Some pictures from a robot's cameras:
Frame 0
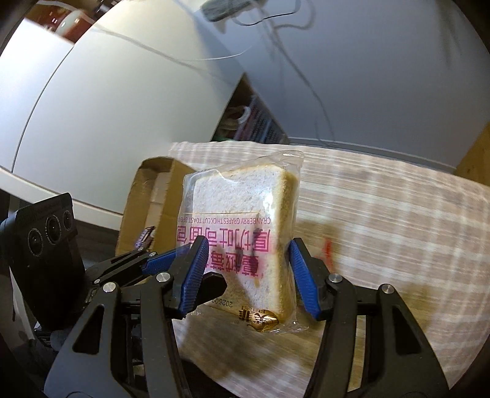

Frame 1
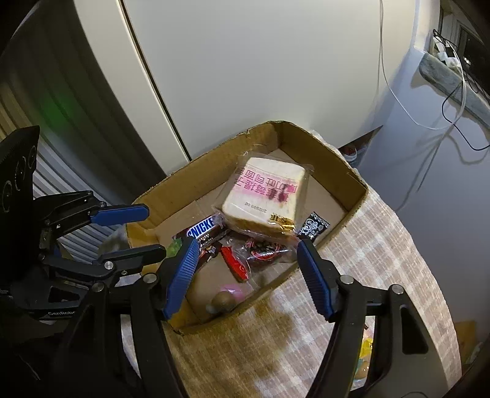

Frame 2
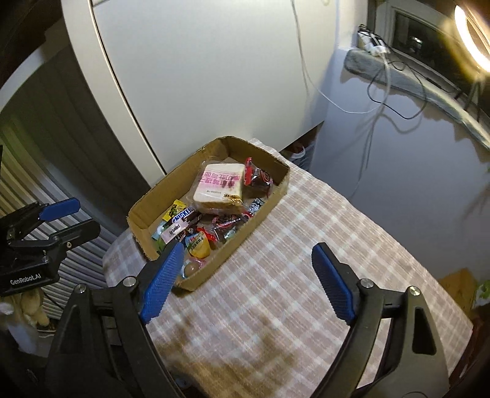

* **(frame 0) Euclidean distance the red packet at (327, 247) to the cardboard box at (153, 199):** 0.385 metres.
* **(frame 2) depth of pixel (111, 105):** 0.194 metres.
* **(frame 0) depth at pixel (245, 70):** 0.615 metres.
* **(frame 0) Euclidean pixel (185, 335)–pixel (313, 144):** 0.994 metres.
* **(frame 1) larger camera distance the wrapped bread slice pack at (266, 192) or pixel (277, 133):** Pixel (277, 133).
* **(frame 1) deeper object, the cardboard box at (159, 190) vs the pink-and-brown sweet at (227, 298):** The cardboard box.
